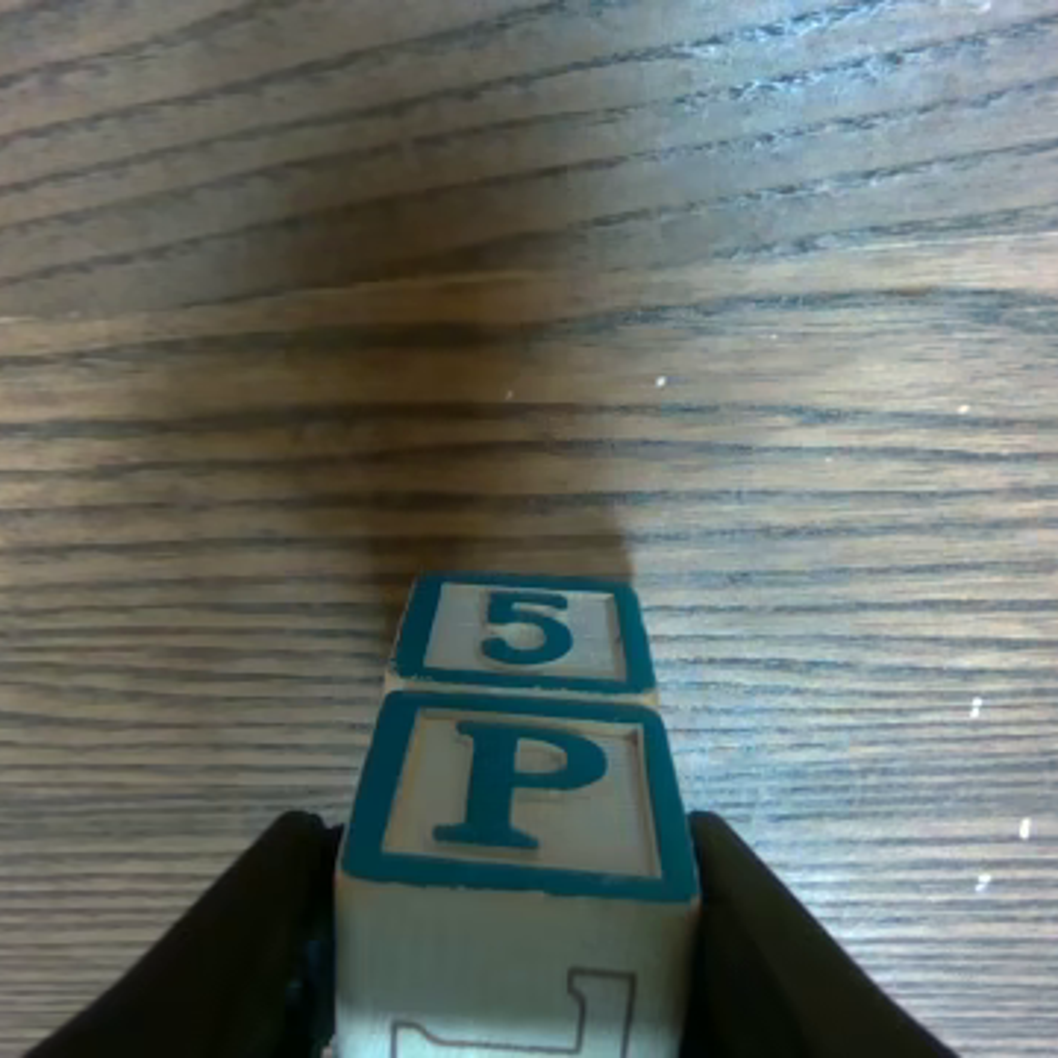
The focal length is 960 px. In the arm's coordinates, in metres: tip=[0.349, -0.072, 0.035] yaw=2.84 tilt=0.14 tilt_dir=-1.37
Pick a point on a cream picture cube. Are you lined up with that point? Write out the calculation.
Cream picture cube: pixel (515, 868)
Going straight down, the gripper lands at: (466, 868)
Error right in the picture ≈ 0.005 m
Error up in the picture ≈ 0.013 m
Picture right, in the arm's axes = (cos(yaw), sin(yaw)) = (cos(2.84), sin(2.84)) = (-0.955, 0.297)
Picture up, in the arm's axes = (-sin(yaw), cos(yaw)) = (-0.297, -0.955)
Move = error right · picture right + error up · picture up = 0.005 · (-0.955, 0.297) + 0.013 · (-0.297, -0.955) = (-0.009, -0.011) m
New position = tip + move = (0.349, -0.072) + (-0.009, -0.011) = (0.340, -0.083) m
Distance to move = √((-0.009)² + (-0.011)²) = 0.014 m
Lined up (within 0.02 m)? 0.014 < 0.02, so yes
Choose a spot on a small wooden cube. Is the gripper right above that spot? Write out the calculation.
Small wooden cube: pixel (509, 633)
Going straight down, the gripper lands at: (466, 868)
Error right in the picture ≈ 0.004 m
Error up in the picture ≈ 0.015 m
Picture right, in the arm's axes = (cos(yaw), sin(yaw)) = (cos(2.84), sin(2.84)) = (-0.955, 0.297)
Picture up, in the arm's axes = (-sin(yaw), cos(yaw)) = (-0.297, -0.955)
Move = error right · picture right + error up · picture up = 0.004 · (-0.955, 0.297) + 0.015 · (-0.297, -0.955) = (-0.008, -0.013) m
New position = tip + move = (0.349, -0.072) + (-0.008, -0.013) = (0.341, -0.085) m
Distance to move = √((-0.008)² + (-0.013)²) = 0.015 m
Lined up (within 0.02 m)? 0.015 < 0.02, so yes
